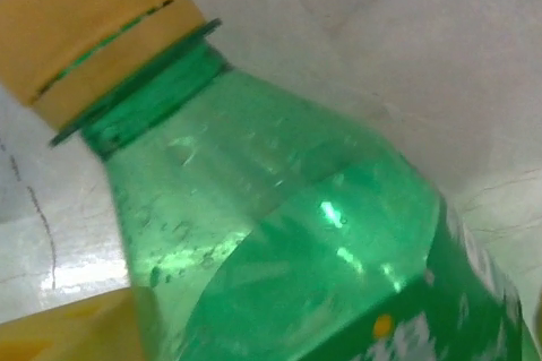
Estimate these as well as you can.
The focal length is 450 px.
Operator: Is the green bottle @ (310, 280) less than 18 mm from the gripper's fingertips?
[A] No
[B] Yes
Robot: [A] No
